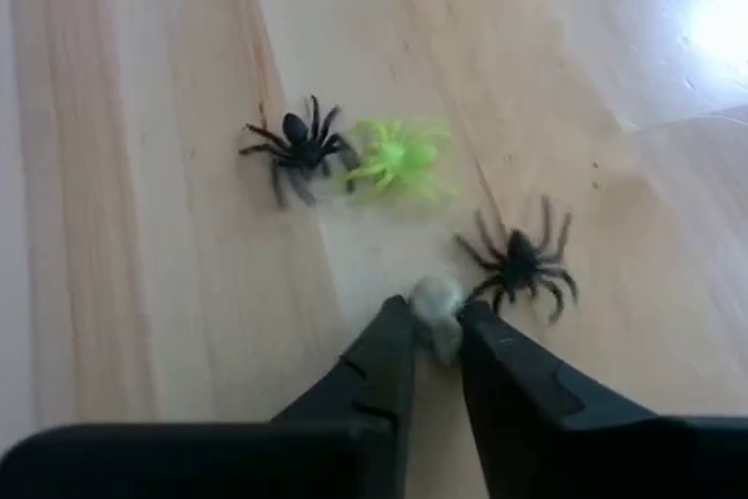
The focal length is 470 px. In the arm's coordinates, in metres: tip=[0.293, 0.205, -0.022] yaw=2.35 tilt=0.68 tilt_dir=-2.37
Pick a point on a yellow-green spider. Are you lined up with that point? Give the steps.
Yellow-green spider: at (402, 144)
Going straight down, the gripper lands at: (447, 331)
Error right in the image ≈ -0.012 m
Error up in the image ≈ 0.048 m
Image right, in the arm's axes = (cos(yaw), sin(yaw)) = (cos(2.35), sin(2.35)) = (-0.703, 0.711)
Image up, in the arm's axes = (-sin(yaw), cos(yaw)) = (-0.711, -0.703)
Move = error right · image right + error up · image up = -0.012 · (-0.703, 0.711) + 0.048 · (-0.711, -0.703) = (-0.026, -0.042) m
Goal = tip + move = (0.293, 0.205) + (-0.026, -0.042) = (0.267, 0.163) m
Length of the move = √((-0.026)² + (-0.042)²) = 0.049 m
Lined up (within 0.02 m)? 0.049 ≥ 0.02, so no
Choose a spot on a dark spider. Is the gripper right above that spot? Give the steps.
Dark spider: at (526, 267)
Going straight down, the gripper lands at: (447, 331)
Error right in the image ≈ 0.019 m
Error up in the image ≈ 0.015 m
Image right, in the arm's axes = (cos(yaw), sin(yaw)) = (cos(2.35), sin(2.35)) = (-0.703, 0.711)
Image up, in the arm's axes = (-sin(yaw), cos(yaw)) = (-0.711, -0.703)
Move = error right · image right + error up · image up = 0.019 · (-0.703, 0.711) + 0.015 · (-0.711, -0.703) = (-0.024, 0.003) m
Goal = tip + move = (0.293, 0.205) + (-0.024, 0.003) = (0.269, 0.208) m
Length of the move = √((-0.024)² + 0.003²) = 0.024 m
Lined up (within 0.02 m)? 0.024 ≥ 0.02, so no
